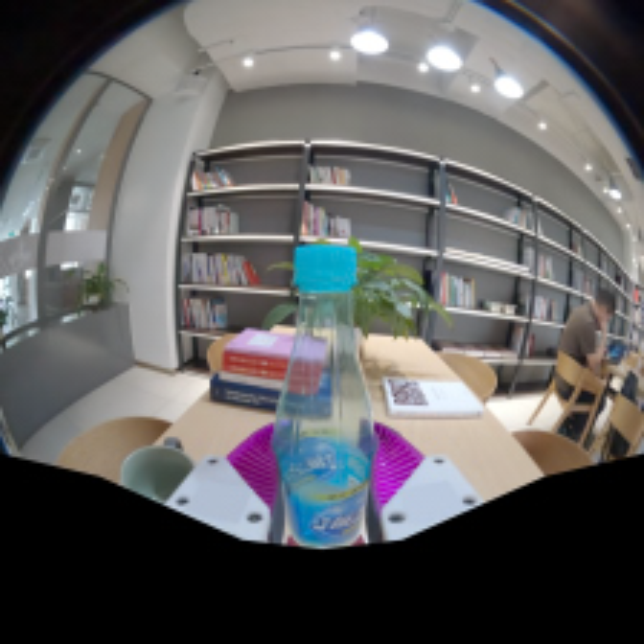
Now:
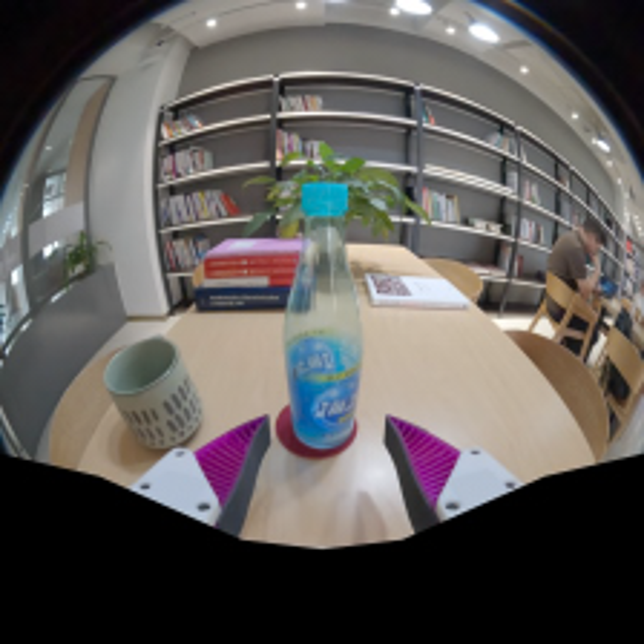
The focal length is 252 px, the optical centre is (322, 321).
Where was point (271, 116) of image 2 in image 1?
[300, 186]
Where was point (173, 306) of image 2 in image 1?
[183, 363]
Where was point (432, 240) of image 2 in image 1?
[447, 326]
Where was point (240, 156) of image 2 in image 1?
[265, 224]
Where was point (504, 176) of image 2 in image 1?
[520, 254]
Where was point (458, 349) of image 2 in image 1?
[469, 464]
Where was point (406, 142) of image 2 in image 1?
[428, 222]
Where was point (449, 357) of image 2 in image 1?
[459, 474]
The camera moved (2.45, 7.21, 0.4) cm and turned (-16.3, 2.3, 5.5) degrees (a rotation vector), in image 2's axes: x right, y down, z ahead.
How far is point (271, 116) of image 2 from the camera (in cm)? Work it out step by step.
Match in image 1: (300, 186)
Lens distortion: too large to triangulate
Depth ~ 133.8 cm
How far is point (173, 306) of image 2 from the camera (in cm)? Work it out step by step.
Match in image 1: (183, 363)
Lens distortion: too large to triangulate
Depth ~ 215.4 cm
